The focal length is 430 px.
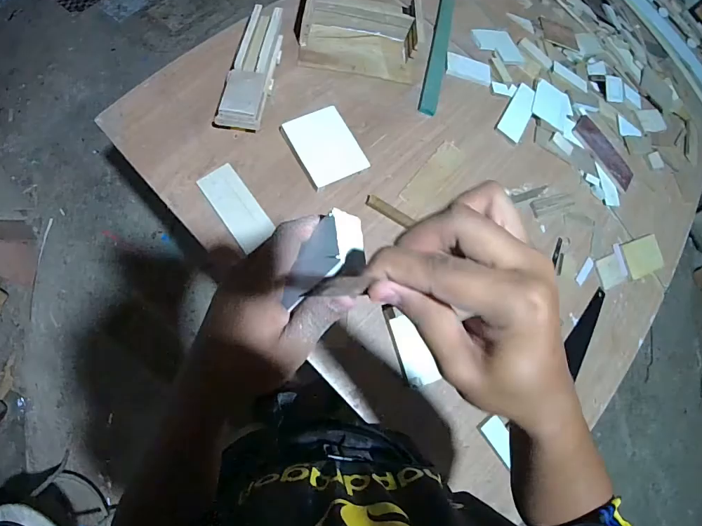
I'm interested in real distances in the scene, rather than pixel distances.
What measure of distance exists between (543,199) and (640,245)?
343 mm

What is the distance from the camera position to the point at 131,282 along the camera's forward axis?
1393 mm

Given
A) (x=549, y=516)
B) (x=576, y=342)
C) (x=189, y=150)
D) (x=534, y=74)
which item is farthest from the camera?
(x=534, y=74)

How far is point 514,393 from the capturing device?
0.641ft

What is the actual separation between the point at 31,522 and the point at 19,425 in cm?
60.8

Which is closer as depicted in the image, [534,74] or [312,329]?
[312,329]

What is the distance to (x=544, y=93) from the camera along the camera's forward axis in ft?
3.243

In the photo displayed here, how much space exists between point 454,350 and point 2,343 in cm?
166.1

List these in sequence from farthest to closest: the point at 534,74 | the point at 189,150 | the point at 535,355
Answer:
the point at 534,74 > the point at 189,150 > the point at 535,355

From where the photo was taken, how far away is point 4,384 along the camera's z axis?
1.162 m

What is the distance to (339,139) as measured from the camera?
807 mm

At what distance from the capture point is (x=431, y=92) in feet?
2.989

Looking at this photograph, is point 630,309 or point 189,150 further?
point 630,309

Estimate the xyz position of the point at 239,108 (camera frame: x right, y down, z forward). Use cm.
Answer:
(-19.8, -28.7, 74.2)

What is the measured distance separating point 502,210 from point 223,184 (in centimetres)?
64.6

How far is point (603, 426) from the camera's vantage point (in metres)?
1.652

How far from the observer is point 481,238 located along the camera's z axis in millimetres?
199

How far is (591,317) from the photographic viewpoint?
2.867 ft

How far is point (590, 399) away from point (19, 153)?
213.3 centimetres

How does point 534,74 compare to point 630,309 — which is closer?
point 630,309

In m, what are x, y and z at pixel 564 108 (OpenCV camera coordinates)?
(0.573, -0.408, 0.990)

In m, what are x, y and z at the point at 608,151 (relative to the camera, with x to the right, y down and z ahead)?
(0.705, -0.308, 0.994)

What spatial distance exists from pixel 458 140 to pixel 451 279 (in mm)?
782
